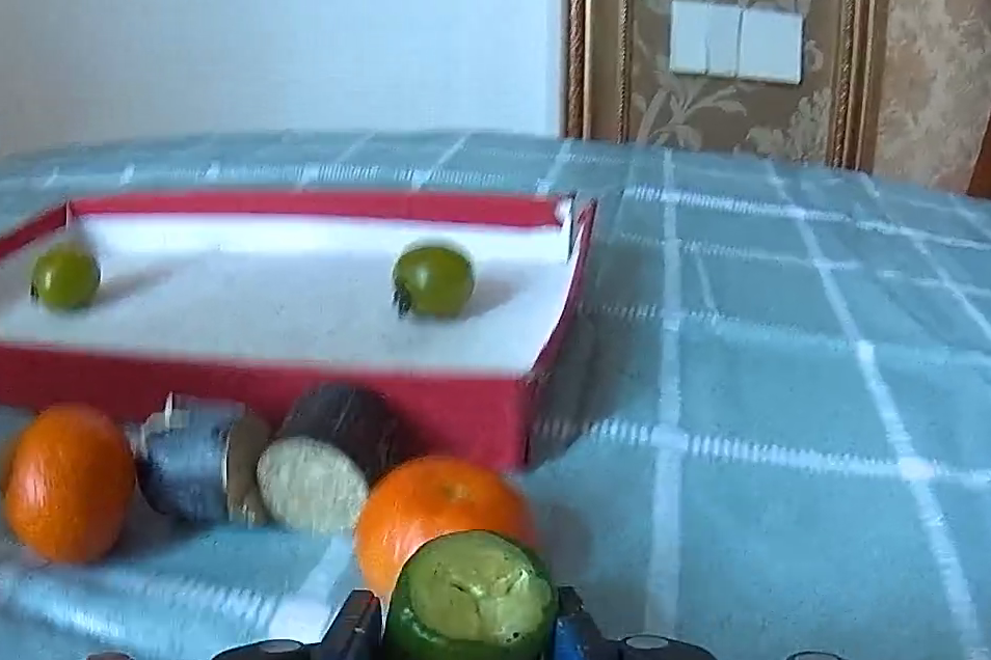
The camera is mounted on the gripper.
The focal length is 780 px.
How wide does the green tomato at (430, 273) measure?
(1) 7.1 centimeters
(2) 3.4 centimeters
2
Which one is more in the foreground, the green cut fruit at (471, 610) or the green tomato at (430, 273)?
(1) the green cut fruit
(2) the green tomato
1
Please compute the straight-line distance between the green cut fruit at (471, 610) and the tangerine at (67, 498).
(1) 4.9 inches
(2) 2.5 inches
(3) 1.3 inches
1
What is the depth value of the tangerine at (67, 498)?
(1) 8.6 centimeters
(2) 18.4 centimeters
2
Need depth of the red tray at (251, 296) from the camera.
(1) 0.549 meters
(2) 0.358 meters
2
